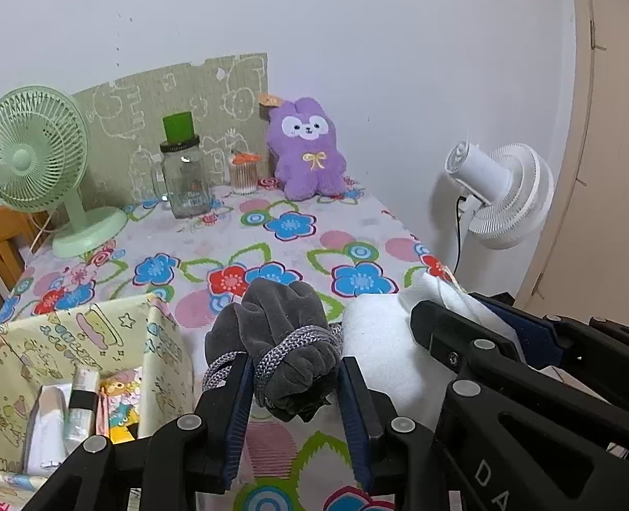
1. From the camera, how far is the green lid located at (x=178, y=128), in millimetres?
473mm.
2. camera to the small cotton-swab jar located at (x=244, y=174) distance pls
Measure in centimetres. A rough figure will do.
60cm.
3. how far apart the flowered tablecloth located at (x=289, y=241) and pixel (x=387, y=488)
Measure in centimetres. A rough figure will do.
42cm.
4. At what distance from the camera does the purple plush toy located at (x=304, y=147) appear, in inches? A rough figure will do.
22in.
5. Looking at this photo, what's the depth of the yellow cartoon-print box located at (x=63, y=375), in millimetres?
224mm.
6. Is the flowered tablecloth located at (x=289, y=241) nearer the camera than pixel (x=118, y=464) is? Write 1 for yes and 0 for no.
0
